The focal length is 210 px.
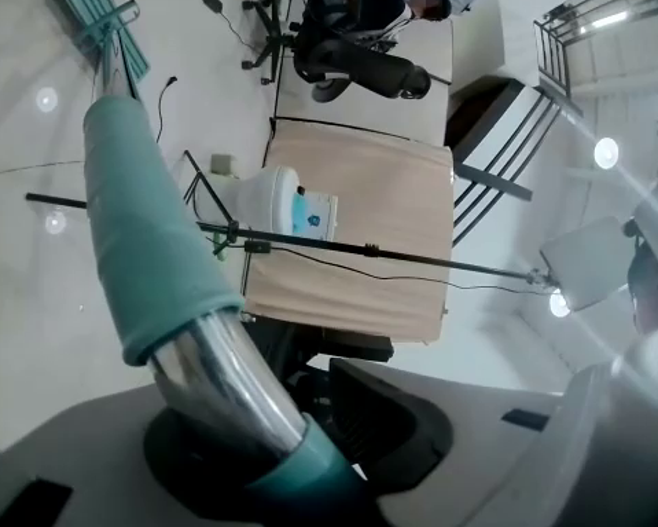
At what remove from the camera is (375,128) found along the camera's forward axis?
127.1 centimetres

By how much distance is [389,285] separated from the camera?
1.304 meters

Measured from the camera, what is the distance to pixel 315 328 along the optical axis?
1.171 metres

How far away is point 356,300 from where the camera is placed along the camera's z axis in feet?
4.183

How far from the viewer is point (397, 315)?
1.324 metres

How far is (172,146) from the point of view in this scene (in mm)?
465

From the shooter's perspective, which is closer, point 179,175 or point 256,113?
point 179,175

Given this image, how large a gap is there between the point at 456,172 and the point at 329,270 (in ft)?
4.519

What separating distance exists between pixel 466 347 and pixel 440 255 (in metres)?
2.093

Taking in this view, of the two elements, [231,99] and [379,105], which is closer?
[231,99]

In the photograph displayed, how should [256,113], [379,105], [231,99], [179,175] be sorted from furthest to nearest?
[379,105] → [256,113] → [231,99] → [179,175]

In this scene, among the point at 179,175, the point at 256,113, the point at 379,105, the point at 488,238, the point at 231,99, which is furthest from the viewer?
the point at 488,238

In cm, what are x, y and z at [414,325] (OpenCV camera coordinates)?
(57.7, 41.6, 134.9)

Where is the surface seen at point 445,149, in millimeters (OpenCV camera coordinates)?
(888, -829, 1343)

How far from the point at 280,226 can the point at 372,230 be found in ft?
2.534

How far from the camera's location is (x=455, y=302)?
8.146ft

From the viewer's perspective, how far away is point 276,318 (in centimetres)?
120.8

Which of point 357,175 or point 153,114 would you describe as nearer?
point 153,114

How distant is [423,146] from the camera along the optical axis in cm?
132.0

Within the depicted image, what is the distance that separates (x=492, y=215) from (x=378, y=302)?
2217mm

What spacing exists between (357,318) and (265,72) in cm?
157.2

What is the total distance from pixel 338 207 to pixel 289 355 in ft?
2.917

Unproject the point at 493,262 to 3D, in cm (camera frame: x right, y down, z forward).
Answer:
(220.2, 0.1, 244.7)
